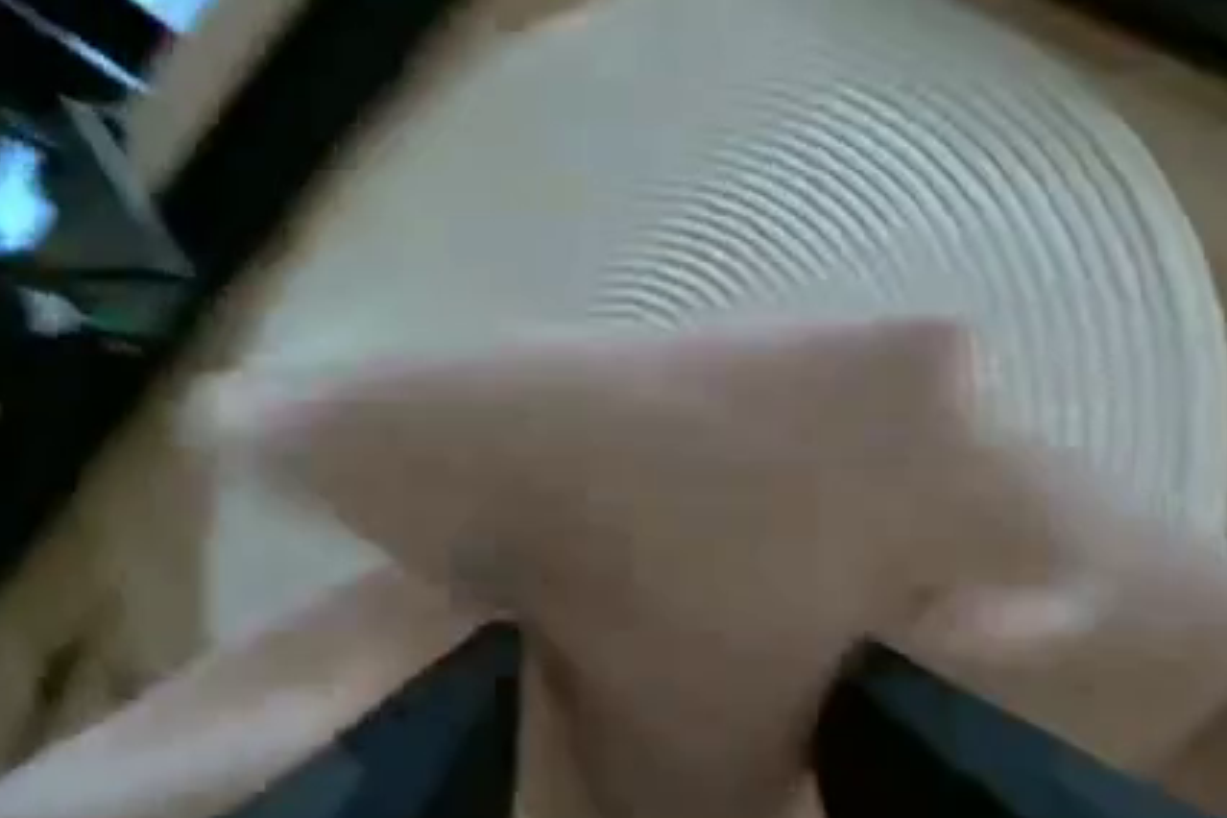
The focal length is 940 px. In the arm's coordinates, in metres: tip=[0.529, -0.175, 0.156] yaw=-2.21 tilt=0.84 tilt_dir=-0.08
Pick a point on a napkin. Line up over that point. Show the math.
Napkin: at (675, 663)
Where the gripper would land: (680, 668)
Error right in the picture ≈ 0.001 m
Error up in the picture ≈ 0.000 m
Picture right, in the arm's axes = (cos(yaw), sin(yaw)) = (cos(-2.21), sin(-2.21)) = (-0.597, -0.803)
Picture up, in the arm's axes = (-sin(yaw), cos(yaw)) = (0.803, -0.597)
Move = error right × picture right + error up × picture up = 0.001 × (-0.597, -0.803) + 0.000 × (0.803, -0.597) = (-0.001, -0.001) m
Target = tip + move = (0.529, -0.175) + (-0.001, -0.001) = (0.528, -0.176) m
Length of the move = √((-0.001)² + (-0.001)²) = 0.001 m
Lined up before the move (within 0.02 m)? 0.001 < 0.02, so yes
